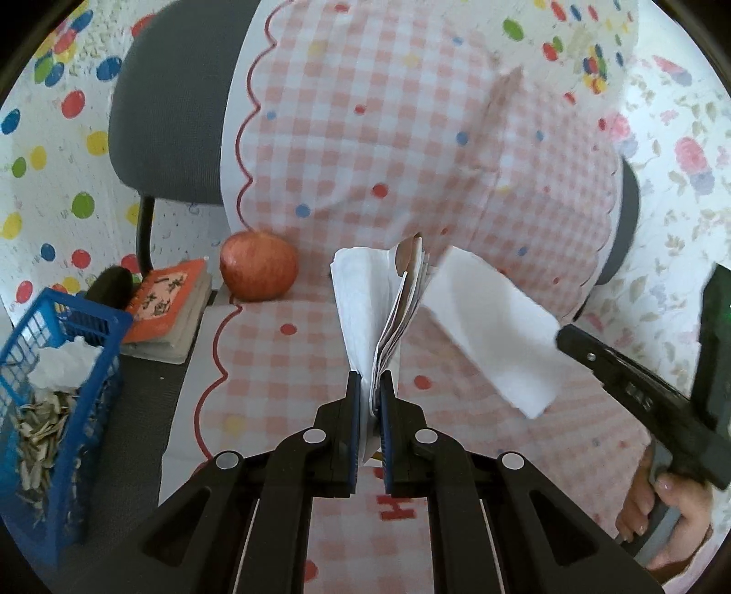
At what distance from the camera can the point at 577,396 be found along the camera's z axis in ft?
0.916

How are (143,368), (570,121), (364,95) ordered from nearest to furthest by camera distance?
(143,368) → (364,95) → (570,121)

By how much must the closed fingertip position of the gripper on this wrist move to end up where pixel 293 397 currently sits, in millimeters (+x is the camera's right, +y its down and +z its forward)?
(-53, 29, 65)

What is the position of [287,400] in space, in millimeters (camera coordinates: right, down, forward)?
(-58, 65, 192)

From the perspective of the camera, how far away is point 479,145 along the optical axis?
0.794ft

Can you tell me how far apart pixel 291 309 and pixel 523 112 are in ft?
1.152

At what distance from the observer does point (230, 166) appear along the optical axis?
0.219 metres

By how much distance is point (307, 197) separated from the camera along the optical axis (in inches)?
9.97

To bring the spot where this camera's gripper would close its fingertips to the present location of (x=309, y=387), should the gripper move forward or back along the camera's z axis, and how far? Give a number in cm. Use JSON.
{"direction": "forward", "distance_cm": 7.5}

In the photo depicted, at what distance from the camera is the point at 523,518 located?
43 mm

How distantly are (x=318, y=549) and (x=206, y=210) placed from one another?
1.354 feet

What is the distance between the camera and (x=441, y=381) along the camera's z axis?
234 millimetres

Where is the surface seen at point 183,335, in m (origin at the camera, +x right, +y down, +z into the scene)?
(-0.148, 0.020, 0.192)

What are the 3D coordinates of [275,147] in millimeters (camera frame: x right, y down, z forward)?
(-84, -149, 217)

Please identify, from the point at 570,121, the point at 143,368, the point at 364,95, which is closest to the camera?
the point at 143,368

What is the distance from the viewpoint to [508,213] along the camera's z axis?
298 millimetres

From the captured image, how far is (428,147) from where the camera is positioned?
0.229m

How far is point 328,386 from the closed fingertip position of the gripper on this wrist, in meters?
0.088

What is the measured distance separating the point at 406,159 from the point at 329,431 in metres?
0.240

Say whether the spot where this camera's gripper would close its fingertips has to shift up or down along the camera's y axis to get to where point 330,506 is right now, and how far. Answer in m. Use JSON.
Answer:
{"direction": "down", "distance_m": 0.083}

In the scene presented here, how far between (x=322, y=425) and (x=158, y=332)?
16.6 cm

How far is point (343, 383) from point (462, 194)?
22.6 centimetres

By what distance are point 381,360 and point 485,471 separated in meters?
0.061

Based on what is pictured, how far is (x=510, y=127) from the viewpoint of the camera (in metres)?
0.239

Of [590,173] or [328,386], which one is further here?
[590,173]

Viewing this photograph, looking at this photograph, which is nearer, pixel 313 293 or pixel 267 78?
pixel 267 78

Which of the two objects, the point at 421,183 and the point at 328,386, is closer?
the point at 328,386
